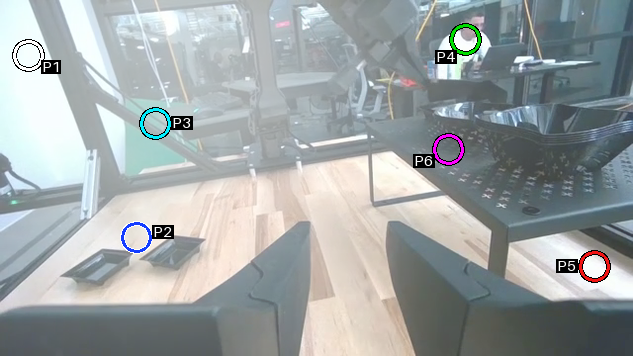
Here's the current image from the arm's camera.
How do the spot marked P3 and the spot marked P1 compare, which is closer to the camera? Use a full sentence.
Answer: Weighing the spot marked P3 against the spot marked P1 for camera distance, the nearer is the spot marked P3.
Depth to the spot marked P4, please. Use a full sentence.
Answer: The range from the camera to the spot marked P4 is 257.8 cm.
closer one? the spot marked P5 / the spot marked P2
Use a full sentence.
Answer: Of the two, the spot marked P5 and the spot marked P2, the one nearest the camera is the spot marked P5.
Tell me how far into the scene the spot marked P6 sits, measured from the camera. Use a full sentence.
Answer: Seen from the camera, the spot marked P6 lies at a depth of 32.8 cm.
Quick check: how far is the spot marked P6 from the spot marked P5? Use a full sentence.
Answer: The Euclidean distance from the spot marked P6 to the spot marked P5 measures 20.5 cm.
